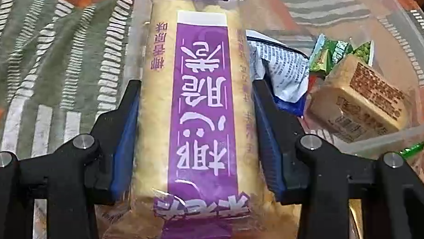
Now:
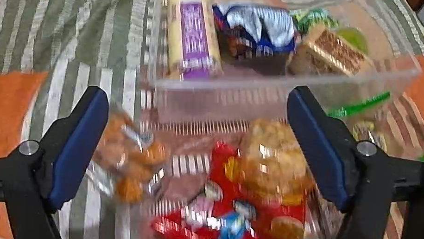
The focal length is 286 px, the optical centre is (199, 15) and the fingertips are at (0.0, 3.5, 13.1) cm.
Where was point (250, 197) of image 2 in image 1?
out of view
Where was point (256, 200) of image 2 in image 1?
out of view
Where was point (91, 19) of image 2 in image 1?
[55, 43]
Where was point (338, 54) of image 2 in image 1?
[376, 96]
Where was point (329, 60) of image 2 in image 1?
[368, 105]
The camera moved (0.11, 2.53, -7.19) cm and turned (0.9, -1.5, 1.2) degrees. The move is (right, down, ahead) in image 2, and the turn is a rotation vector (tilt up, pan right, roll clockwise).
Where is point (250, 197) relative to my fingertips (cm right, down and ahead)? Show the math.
Match in image 1: out of view, so can't triangulate
Depth by eye ≈ 15.5 cm
Right of the camera ≈ 3.3 cm
Down from the camera ≈ 11.7 cm
Offset = (right, down, depth) - fingertips = (3.3, 11.7, 15.5) - (0.0, 3.5, 13.1) = (3.3, 8.2, 2.4) cm
Would the fingertips close on that exact spot? no
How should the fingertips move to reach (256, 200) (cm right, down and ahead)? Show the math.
Match in image 1: out of view, so can't triangulate
Depth by eye ≈ 15.5 cm
Right of the camera ≈ 3.7 cm
Down from the camera ≈ 12.1 cm
Offset = (right, down, depth) - fingertips = (3.7, 12.1, 15.5) - (0.0, 3.5, 13.1) = (3.7, 8.6, 2.4) cm
Would the fingertips close on that exact spot? no
